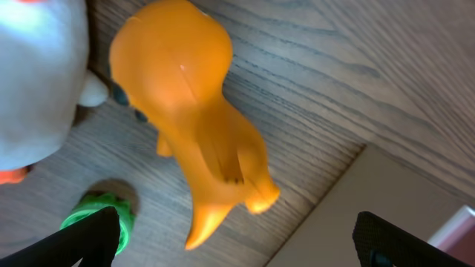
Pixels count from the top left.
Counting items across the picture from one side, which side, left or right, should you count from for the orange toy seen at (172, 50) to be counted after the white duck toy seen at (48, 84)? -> left
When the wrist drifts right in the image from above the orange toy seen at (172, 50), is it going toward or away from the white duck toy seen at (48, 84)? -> away from
